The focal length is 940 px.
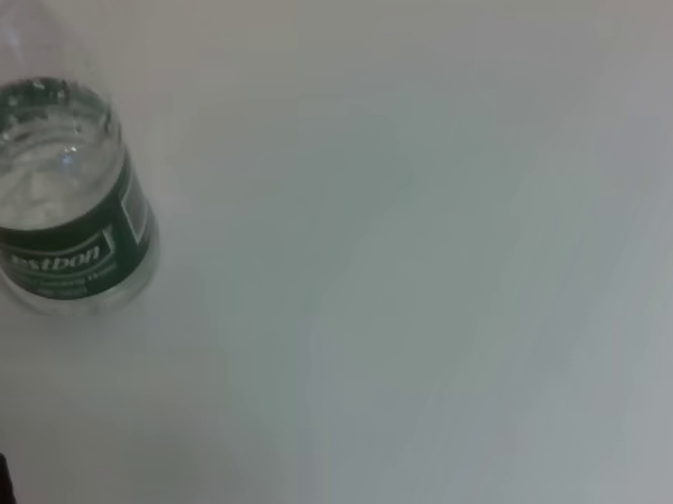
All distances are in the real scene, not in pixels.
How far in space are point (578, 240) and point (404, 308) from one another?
0.273 ft

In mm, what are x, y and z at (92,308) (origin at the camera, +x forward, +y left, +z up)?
(366, 93, -22)

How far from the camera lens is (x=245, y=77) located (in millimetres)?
431

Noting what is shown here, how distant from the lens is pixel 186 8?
450mm

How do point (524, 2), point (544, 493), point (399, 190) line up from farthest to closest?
1. point (524, 2)
2. point (399, 190)
3. point (544, 493)

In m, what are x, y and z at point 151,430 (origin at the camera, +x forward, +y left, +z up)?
(0.344, 0.067, -0.065)

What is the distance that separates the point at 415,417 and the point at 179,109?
0.17m

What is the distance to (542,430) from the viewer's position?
35.0 cm

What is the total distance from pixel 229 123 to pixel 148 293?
0.09m

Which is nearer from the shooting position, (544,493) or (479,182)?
(544,493)

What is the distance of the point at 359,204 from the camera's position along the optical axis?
0.40 m

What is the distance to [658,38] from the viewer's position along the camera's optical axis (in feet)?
1.49

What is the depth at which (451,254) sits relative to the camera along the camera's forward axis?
0.39m

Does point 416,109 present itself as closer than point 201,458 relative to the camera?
No

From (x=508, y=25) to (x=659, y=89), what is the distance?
3.05 inches

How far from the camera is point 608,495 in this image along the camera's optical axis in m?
0.34

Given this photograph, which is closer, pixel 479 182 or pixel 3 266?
pixel 3 266

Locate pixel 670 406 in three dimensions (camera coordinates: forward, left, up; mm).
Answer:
(358, -130, -60)

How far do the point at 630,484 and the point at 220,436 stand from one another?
0.15m

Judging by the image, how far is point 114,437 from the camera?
34.3 centimetres

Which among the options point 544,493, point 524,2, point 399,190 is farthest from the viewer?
point 524,2

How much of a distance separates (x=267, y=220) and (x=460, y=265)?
0.08 m

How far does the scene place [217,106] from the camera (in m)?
0.42
